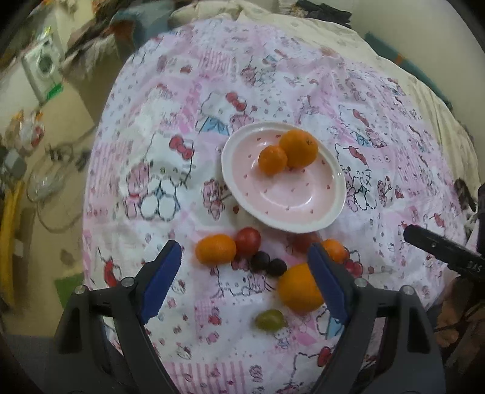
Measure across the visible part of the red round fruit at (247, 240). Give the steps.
True span ~ 3.5 cm
Edges: (245, 227), (251, 256)
Span in the image = sqrt((251 - 245)**2 + (256 - 227)**2) = 30 px
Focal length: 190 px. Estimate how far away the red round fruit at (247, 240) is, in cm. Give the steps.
Distance from the camera = focal length * true span / span in the image = 190 * 3.5 / 30 = 22.2 cm
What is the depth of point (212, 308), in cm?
17.8
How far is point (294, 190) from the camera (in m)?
0.28
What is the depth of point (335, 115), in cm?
38.0
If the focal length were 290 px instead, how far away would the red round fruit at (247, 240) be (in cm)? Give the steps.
Distance from the camera = focal length * true span / span in the image = 290 * 3.5 / 30 = 33.8 cm
